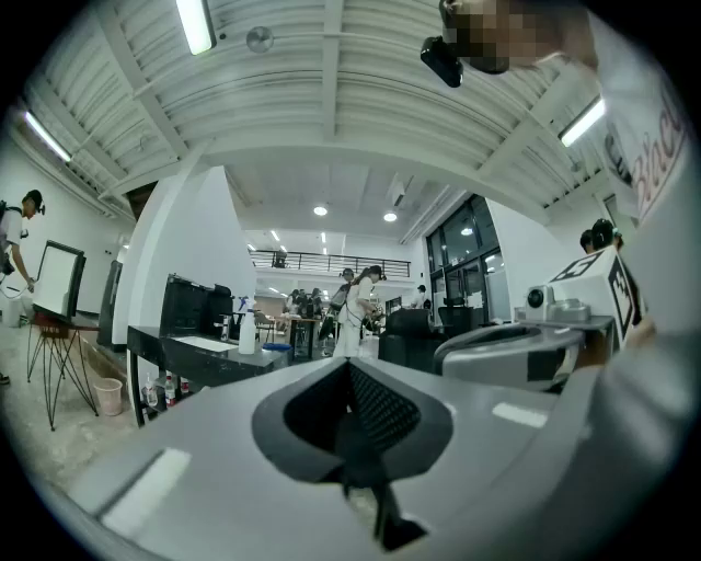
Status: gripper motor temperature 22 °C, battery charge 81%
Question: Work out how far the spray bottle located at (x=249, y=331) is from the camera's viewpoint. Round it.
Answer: about 0.7m

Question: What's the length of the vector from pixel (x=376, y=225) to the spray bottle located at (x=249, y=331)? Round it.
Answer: about 6.8m

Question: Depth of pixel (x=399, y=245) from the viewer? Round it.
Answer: about 7.1m

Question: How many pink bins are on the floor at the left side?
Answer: One pink bin

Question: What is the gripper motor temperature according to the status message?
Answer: The gripper motor temperature is 22 °C.

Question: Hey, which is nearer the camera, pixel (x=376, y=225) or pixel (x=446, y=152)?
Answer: pixel (x=446, y=152)

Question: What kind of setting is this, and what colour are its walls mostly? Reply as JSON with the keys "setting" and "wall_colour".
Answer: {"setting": "large indoor room", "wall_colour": "white"}

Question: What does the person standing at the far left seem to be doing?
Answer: They seem to be handling a whitish, dark-edged panel propped on a chair.

